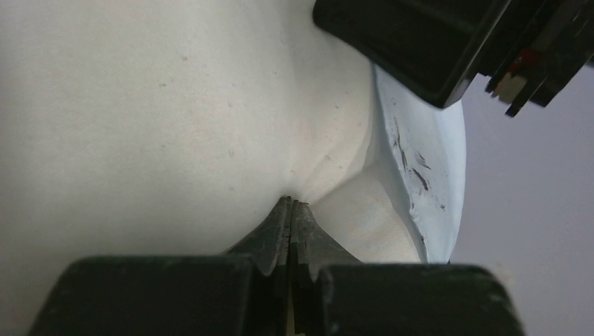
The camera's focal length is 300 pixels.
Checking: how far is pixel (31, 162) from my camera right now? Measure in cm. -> 8.1
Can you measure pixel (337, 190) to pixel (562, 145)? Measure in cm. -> 60.9
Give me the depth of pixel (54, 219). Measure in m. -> 0.084
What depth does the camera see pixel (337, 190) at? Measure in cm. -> 15.5
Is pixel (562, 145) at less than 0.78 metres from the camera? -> yes
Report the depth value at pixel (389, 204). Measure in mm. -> 162
